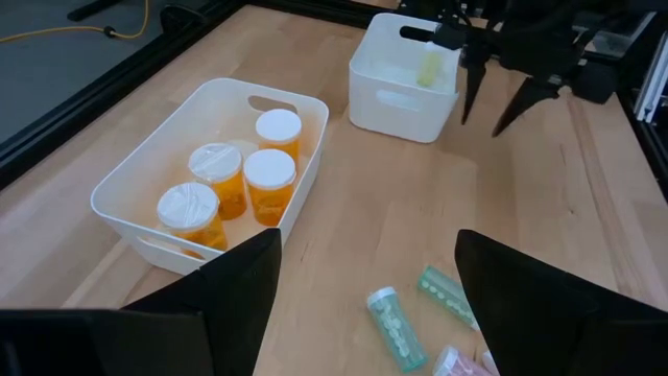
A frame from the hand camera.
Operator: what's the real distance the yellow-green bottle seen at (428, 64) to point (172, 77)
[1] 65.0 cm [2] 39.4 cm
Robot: 2
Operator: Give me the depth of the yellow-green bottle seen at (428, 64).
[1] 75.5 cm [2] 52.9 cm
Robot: 2
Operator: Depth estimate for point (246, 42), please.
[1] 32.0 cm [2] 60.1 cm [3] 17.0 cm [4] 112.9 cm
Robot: 2
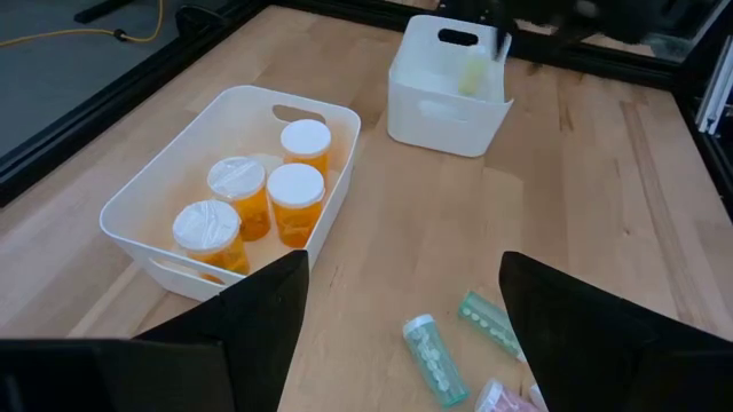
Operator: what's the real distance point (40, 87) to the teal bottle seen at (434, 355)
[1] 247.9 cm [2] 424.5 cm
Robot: 1
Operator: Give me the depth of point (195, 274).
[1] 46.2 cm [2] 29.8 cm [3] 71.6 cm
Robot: 2
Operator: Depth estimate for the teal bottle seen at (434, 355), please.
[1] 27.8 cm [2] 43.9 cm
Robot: 1
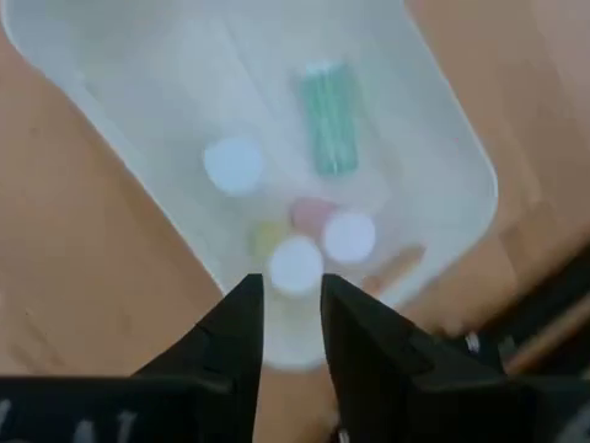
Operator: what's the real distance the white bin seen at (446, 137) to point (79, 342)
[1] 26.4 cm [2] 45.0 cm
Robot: 1
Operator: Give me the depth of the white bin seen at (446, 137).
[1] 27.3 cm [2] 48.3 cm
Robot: 1
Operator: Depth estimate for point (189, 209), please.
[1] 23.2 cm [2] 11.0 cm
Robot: 1
